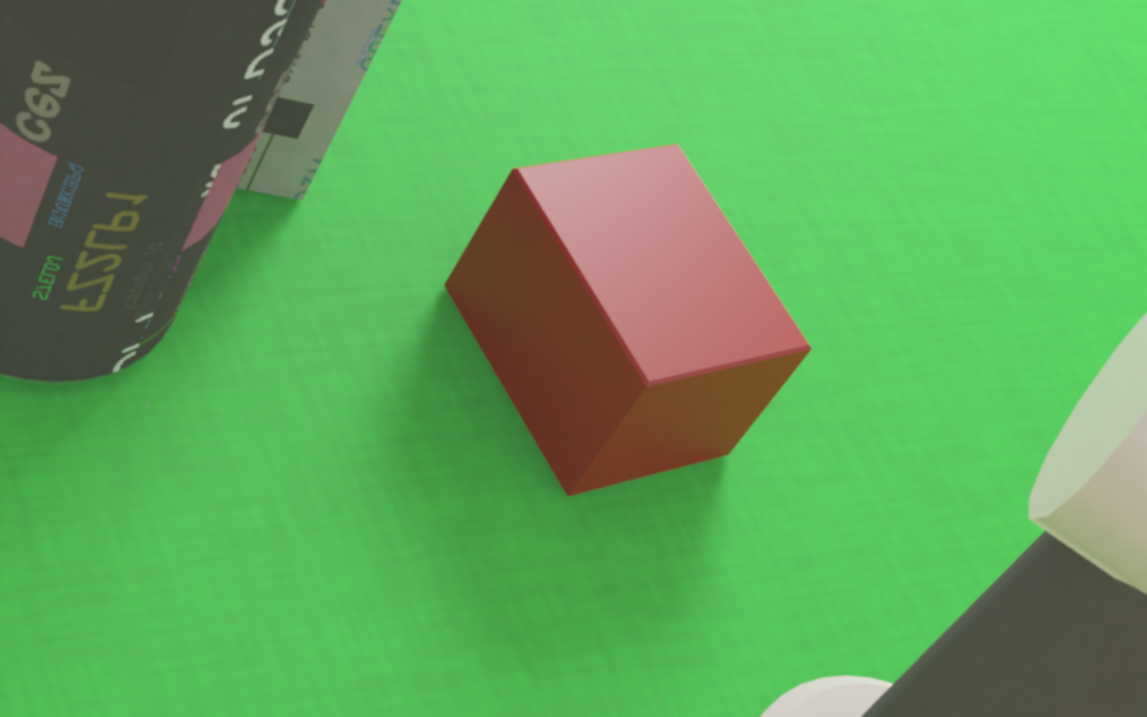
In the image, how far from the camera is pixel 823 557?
1.794ft

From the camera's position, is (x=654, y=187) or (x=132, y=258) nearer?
(x=132, y=258)

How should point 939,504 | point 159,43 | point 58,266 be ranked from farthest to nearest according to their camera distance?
1. point 939,504
2. point 58,266
3. point 159,43

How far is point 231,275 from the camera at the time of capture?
525 millimetres

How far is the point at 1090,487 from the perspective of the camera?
1.190 feet

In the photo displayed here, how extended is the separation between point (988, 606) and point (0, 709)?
0.182m

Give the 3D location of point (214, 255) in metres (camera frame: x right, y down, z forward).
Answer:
(-0.080, -0.023, 0.526)

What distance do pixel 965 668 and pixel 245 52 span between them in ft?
0.553

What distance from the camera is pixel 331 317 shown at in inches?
20.83

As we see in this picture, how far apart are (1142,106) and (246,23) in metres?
0.386

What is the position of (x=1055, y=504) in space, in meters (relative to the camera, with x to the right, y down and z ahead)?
(0.077, 0.023, 0.373)

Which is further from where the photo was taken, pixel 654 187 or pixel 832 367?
pixel 832 367

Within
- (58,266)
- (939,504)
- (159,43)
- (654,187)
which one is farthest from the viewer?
(939,504)

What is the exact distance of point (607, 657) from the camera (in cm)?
50.2

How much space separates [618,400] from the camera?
504 mm

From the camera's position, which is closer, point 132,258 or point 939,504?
point 132,258

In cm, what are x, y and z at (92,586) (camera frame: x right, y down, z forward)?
(-9.4, 4.5, 46.0)

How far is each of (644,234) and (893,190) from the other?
0.141 meters

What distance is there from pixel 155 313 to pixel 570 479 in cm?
10.2

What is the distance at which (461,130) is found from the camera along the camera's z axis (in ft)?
1.921

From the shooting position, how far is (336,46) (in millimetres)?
509

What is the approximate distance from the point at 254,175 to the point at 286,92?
28mm

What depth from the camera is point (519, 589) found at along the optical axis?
0.504 meters
